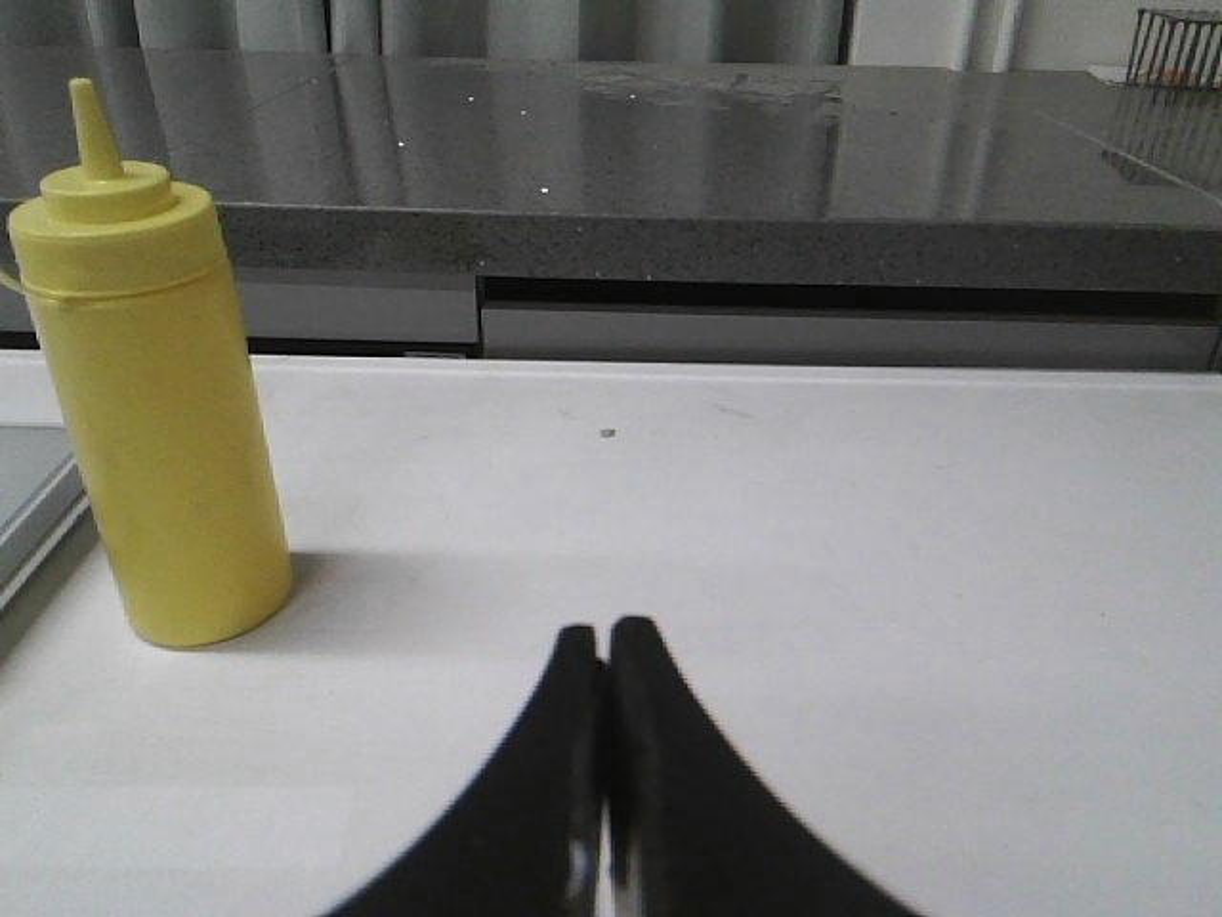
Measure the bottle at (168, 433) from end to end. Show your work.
Real size ≈ 19.7 cm
Endpoints: (73, 81), (224, 638)
Size in the image = √((224 - 73)² + (638 - 81)²) = 577 px
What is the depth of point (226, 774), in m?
0.305
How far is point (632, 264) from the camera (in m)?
0.551
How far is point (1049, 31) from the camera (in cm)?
104.9
